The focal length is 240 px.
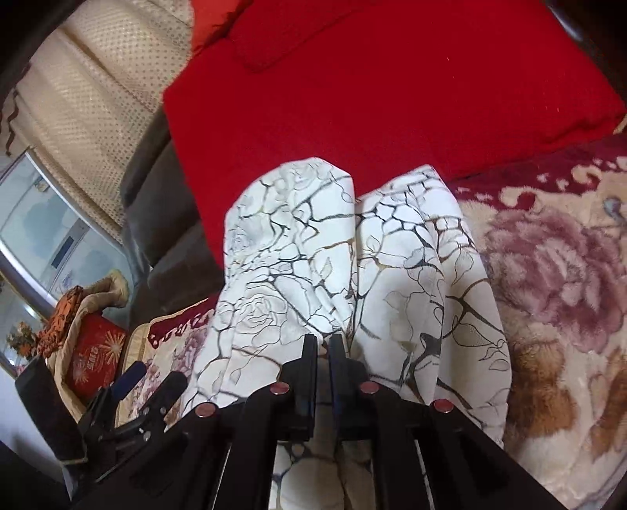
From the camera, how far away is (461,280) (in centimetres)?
13.6

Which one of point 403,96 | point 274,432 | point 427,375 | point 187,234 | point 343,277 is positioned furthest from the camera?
point 187,234

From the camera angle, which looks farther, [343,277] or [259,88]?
[259,88]

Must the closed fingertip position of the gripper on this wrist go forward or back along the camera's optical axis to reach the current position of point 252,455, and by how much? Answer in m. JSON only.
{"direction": "back", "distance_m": 0.081}

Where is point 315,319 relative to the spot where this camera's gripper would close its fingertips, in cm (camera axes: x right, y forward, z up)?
(-0.3, 1.4, 0.9)

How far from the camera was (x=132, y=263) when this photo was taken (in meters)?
0.815

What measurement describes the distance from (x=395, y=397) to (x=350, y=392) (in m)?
0.017

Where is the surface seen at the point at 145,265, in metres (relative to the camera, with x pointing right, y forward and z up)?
(-0.678, 0.768, 0.031)

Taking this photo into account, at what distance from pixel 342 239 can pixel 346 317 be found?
0.176ft

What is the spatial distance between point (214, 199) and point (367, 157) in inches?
9.86

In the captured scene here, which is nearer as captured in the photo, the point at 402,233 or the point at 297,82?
the point at 402,233

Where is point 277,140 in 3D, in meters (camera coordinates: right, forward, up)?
(-0.058, 0.299, 0.189)

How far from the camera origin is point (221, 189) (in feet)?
1.153

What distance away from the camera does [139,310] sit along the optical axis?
745 millimetres

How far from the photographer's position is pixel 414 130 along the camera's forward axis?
242 millimetres

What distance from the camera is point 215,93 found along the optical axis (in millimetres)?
303

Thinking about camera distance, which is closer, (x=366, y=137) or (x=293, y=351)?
(x=293, y=351)

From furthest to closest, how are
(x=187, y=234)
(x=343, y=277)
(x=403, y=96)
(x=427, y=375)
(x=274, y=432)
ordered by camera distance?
1. (x=187, y=234)
2. (x=403, y=96)
3. (x=343, y=277)
4. (x=427, y=375)
5. (x=274, y=432)

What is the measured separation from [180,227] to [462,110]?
0.705 meters

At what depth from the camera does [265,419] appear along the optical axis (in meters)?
0.062

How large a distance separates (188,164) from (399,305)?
0.428m

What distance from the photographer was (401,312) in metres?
0.128

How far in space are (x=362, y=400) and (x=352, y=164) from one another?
0.280m

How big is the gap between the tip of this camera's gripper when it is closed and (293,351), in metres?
0.017

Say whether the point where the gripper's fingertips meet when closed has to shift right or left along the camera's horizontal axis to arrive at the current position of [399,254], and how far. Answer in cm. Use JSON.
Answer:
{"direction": "right", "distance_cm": 5.2}

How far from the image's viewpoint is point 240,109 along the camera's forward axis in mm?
300

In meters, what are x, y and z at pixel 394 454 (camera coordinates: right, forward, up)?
(0.021, 0.049, -0.049)
